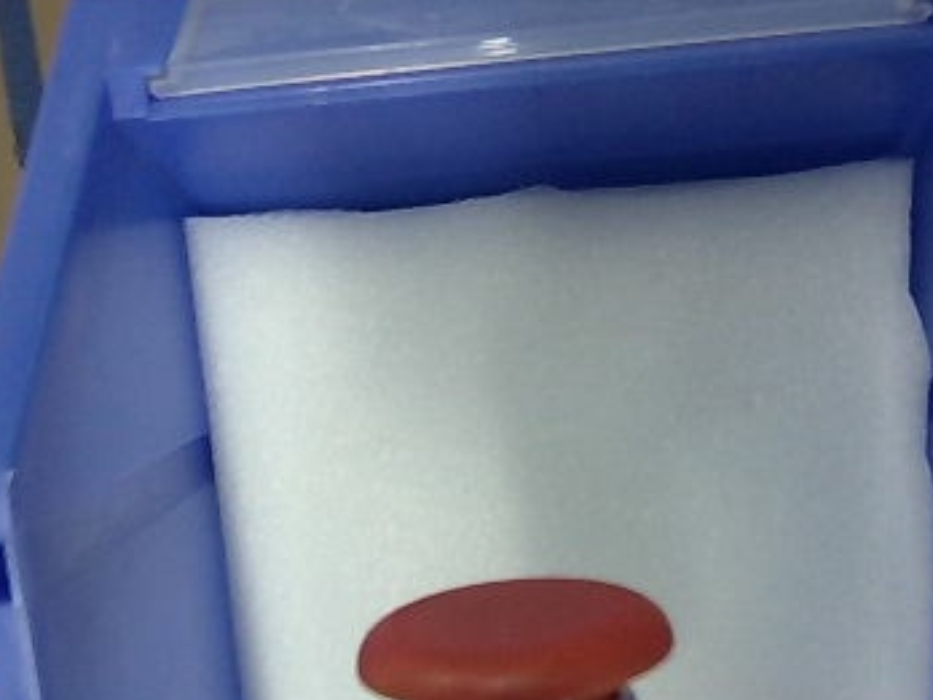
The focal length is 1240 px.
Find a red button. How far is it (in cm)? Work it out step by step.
Position in the image: (526, 661)
Opposite edges: (360, 667), (665, 652)
Apparent span = sqrt((665 - 360)^2 + (667 - 652)^2) = 305 px
True span ≈ 3.7 cm
Distance from the camera = focal length * true span / apparent span = 1240 * 3.7 / 305 = 15.0 cm
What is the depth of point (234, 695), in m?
0.306
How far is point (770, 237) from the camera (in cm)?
29.0
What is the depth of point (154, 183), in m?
0.277
